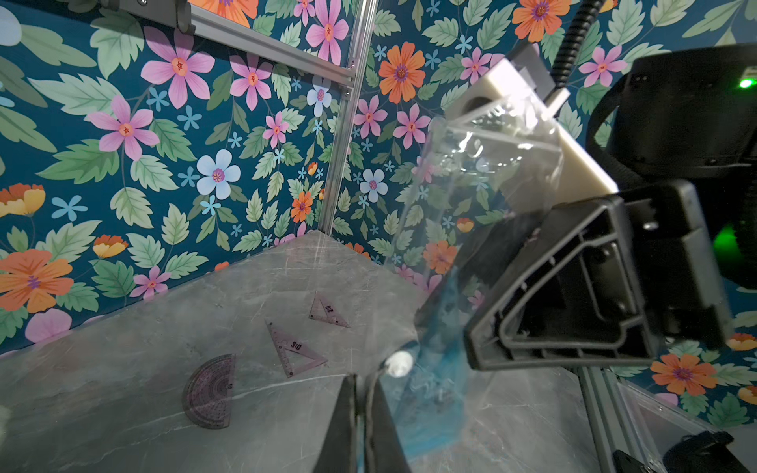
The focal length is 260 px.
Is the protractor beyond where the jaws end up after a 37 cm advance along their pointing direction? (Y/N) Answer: N.
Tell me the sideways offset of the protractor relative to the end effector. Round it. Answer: Left by 20 cm.
